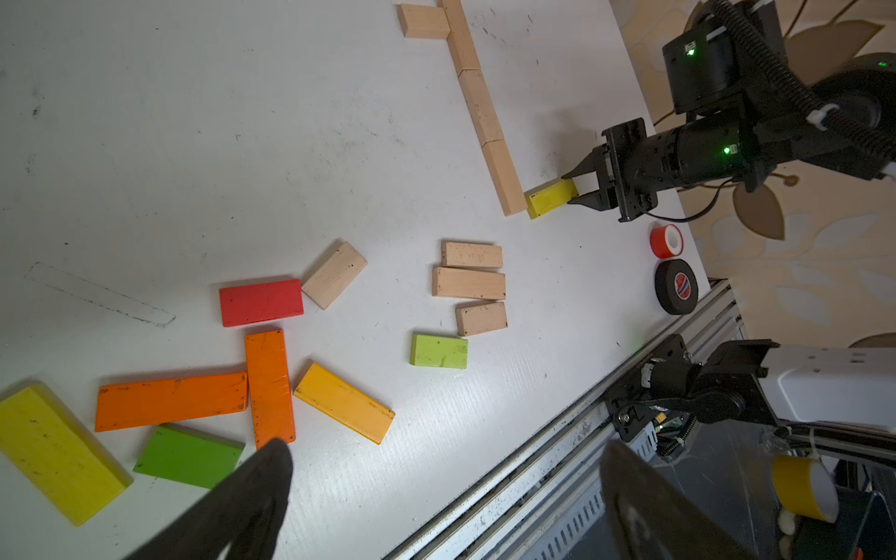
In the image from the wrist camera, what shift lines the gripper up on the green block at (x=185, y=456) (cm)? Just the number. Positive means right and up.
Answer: (-19.2, -12.4)
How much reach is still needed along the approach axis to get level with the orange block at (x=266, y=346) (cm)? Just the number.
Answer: 14.6
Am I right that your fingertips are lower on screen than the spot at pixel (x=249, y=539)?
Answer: No.
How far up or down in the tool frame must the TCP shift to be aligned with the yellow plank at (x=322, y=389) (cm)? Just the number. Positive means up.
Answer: -11.5
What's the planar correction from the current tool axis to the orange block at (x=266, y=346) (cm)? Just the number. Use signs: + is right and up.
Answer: (-15.0, -7.6)
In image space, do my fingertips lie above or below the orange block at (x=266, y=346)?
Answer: Below.
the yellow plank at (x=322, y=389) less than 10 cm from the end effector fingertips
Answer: No.
